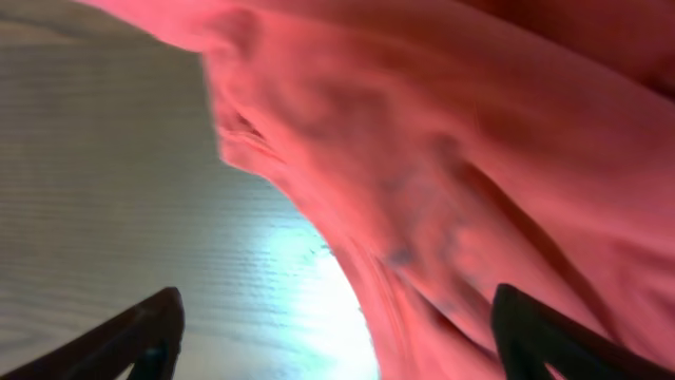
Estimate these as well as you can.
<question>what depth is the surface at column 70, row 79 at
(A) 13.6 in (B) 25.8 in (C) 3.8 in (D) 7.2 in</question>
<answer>(D)</answer>
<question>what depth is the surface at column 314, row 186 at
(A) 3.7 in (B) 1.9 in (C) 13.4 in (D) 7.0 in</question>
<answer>(D)</answer>
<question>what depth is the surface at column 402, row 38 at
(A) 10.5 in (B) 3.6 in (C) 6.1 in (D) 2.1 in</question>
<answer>(C)</answer>
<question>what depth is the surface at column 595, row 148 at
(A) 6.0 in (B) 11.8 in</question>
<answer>(A)</answer>
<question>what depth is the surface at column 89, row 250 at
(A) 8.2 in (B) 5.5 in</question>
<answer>(A)</answer>
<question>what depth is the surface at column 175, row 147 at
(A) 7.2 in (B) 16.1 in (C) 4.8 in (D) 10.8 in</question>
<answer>(A)</answer>
